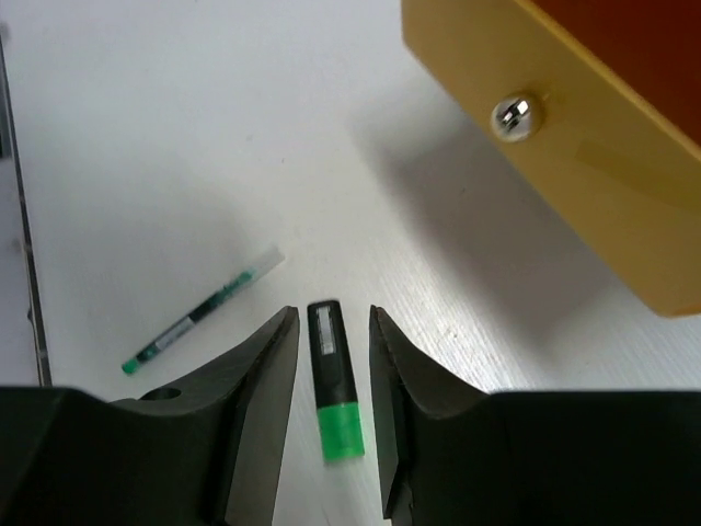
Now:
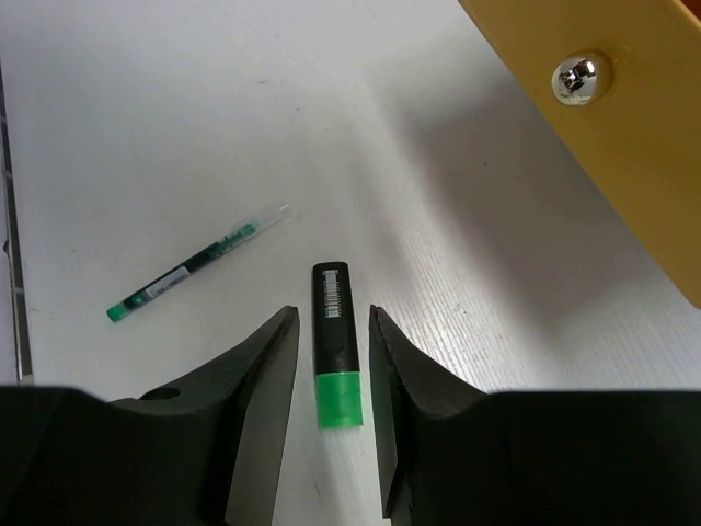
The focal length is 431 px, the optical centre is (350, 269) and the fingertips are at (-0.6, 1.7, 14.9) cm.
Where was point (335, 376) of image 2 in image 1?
[335, 408]
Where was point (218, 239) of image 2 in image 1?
[218, 289]
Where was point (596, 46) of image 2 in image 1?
[525, 88]
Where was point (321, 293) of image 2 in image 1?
[316, 331]
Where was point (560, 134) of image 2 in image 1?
[512, 164]
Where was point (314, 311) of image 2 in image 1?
[311, 349]
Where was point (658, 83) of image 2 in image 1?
[580, 118]
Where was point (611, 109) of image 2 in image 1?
[548, 140]
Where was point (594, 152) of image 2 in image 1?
[542, 179]
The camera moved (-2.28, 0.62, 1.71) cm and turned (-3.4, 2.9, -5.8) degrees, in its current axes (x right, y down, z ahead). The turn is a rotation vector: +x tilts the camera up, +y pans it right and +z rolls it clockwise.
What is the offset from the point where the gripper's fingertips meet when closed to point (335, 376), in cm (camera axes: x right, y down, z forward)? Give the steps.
Match in image 1: (335, 408)
Lens distortion: small
With the camera's turn undone = (335, 408) rotated by (3.4, -2.9, 5.8) degrees = (301, 377)
Shift in x = 301 - 335 = -34 px
Pixels from centre = 301 - 350 = -49 px
Depth = (focal length * move right - pixels from centre * move ahead) / shift = (431 * (-2.28) - (-49) * 1.71) / (-34) = (-982.68 - (-83.79)) / (-34) = -898.89 / (-34) = 26.4 cm
Right of the camera = (x - centre x) * depth / focal length = (335 - 350) * 26.4 / 431 = -0.9 cm
Down from the camera = (y - centre y) * depth / focal length = (376 - 269) * 26.4 / 431 = 6.6 cm
Offset = (right, down, depth) - fingertips = (-0.9, 6.6, 26.4) - (-0.6, 1.7, 14.9) = (-0.3, 4.9, 11.5) cm
Between the fingers? no
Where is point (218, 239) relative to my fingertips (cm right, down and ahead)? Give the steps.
Match in image 1: (218, 289)
Lens distortion: small
With the camera's turn undone = (218, 289) rotated by (3.4, -2.9, 5.8) degrees = (194, 249)
Shift in x = 194 - 218 = -24 px
Pixels from centre = 194 - 350 = -156 px
Depth = (focal length * move right - pixels from centre * move ahead) / shift = (431 * (-2.28) - (-156) * 1.71) / (-24) = (-982.68 - (-266.76)) / (-24) = -715.92 / (-24) = 29.8 cm
Right of the camera = (x - centre x) * depth / focal length = (218 - 350) * 29.8 / 431 = -9.1 cm
Down from the camera = (y - centre y) * depth / focal length = (239 - 269) * 29.8 / 431 = -2.1 cm
Offset = (right, down, depth) - fingertips = (-9.1, -2.1, 29.8) - (-0.6, 1.7, 14.9) = (-8.5, -3.8, 14.9) cm
Between the fingers? no
